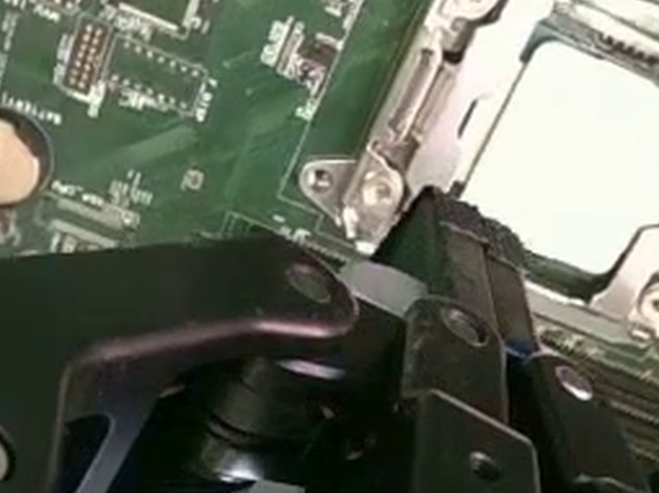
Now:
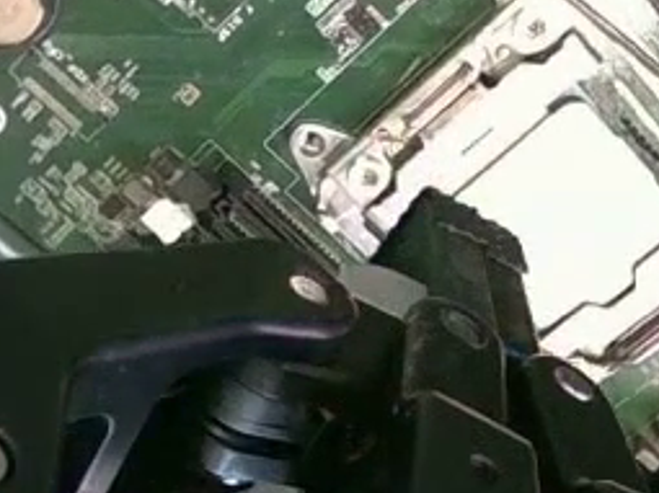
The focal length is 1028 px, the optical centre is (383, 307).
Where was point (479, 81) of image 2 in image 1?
[445, 61]
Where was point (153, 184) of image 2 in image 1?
hidden
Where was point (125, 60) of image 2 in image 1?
[127, 172]
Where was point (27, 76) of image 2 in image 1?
[52, 219]
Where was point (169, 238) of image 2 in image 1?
hidden
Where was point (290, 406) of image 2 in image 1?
moved
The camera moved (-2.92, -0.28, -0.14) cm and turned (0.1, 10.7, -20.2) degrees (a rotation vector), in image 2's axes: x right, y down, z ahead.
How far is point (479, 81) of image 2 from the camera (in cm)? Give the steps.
Match in image 1: (445, 61)
Lens distortion: small
With the camera's turn undone = (445, 61) rotated by (-0.1, -10.7, 20.2) degrees = (337, 66)
Disparity in x = 337 - 479 = -142 px
Pixels from centre = 337 - 383 = -46 px
Depth = (focal length * move right - pixels from centre * move ahead) / disparity = (1028 * (-2.92) - (-46) * (-0.14)) / (-142) = (-3001.76 - 6.44) / (-142) = -3008.2 / (-142) = 21.2 cm
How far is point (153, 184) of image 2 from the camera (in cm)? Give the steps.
Match in image 1: hidden, so can't triangulate
Depth by eye ~ 23.0 cm
